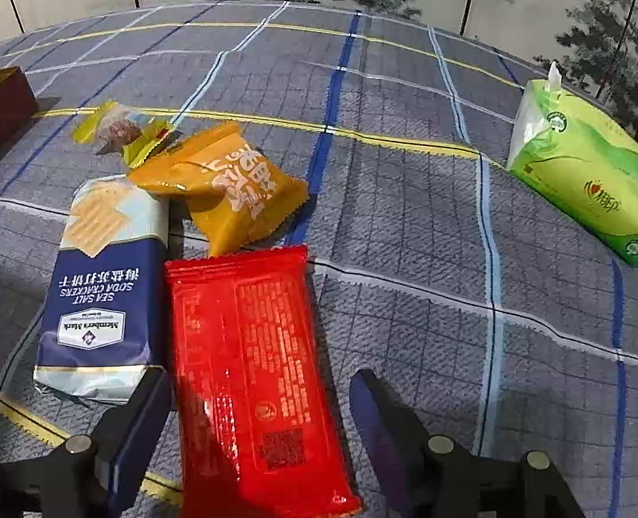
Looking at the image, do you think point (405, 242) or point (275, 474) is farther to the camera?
point (405, 242)

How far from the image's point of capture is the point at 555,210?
0.642ft

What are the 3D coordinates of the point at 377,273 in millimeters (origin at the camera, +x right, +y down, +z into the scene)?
(27, 6, 163)

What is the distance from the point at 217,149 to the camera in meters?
0.155

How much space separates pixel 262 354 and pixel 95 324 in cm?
6.7

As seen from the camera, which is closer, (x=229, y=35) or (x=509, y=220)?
(x=509, y=220)

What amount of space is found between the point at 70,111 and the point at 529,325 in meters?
0.362

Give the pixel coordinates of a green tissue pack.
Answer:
[589, 169]

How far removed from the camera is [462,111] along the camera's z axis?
0.267 meters

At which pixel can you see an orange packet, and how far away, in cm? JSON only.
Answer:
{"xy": [231, 186], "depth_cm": 14.3}

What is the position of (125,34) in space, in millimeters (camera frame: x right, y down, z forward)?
(-237, -305, 348)

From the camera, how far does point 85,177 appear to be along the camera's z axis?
0.184m

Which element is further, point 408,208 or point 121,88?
point 121,88

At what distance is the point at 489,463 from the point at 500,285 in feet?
0.371

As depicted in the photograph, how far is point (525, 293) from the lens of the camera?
0.164 m

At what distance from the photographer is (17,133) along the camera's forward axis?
215mm

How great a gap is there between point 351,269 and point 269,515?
10.9 centimetres

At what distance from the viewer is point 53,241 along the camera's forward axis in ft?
0.508

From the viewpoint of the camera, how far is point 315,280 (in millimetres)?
157

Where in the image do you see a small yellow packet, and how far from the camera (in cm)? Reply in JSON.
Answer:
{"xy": [124, 131], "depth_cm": 18.4}

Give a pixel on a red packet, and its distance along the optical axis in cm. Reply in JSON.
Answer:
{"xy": [254, 371], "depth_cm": 11.8}

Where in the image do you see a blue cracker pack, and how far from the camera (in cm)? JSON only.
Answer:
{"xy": [104, 296], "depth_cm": 12.3}
